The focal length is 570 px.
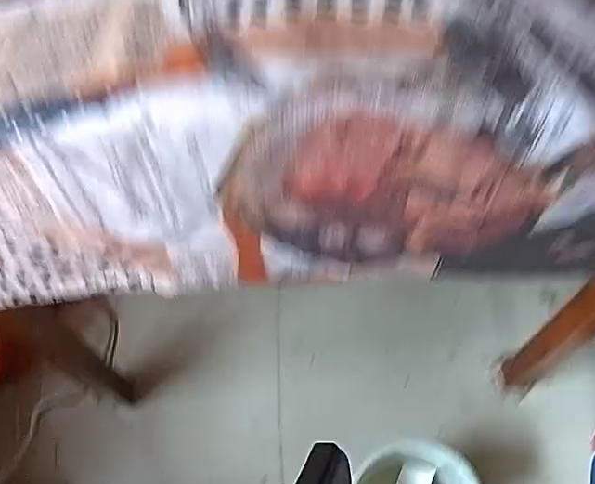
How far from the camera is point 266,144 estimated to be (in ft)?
0.951

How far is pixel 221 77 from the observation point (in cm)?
27.2

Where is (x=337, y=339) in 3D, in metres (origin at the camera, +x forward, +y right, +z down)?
(0.960, 0.066, 0.164)

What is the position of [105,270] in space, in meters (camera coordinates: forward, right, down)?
(0.414, -0.147, 0.017)

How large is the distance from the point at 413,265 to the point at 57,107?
0.872 ft

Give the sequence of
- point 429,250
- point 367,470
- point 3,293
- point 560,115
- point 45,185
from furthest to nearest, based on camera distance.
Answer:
point 367,470 → point 3,293 → point 429,250 → point 45,185 → point 560,115

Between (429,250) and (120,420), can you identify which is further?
(120,420)

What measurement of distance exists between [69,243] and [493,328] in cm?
78.7

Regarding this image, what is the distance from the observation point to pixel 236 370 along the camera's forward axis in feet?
3.088

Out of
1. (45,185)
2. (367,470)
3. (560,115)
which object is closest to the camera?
(560,115)

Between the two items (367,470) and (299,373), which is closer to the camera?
(367,470)

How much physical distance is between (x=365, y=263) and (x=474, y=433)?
0.601 meters

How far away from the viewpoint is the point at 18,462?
0.872m

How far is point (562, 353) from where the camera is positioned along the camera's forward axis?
0.704 meters

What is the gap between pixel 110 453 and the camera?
879mm

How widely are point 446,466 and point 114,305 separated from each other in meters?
0.642

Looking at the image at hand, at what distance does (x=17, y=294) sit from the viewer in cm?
44.0

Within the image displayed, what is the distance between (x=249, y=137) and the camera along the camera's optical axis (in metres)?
0.283

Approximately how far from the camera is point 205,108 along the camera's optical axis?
0.271m

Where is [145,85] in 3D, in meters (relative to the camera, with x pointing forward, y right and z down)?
(0.273, -0.079, -0.078)

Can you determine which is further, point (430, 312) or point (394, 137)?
point (430, 312)

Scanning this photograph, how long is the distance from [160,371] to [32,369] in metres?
0.255

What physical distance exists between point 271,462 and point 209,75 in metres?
0.728
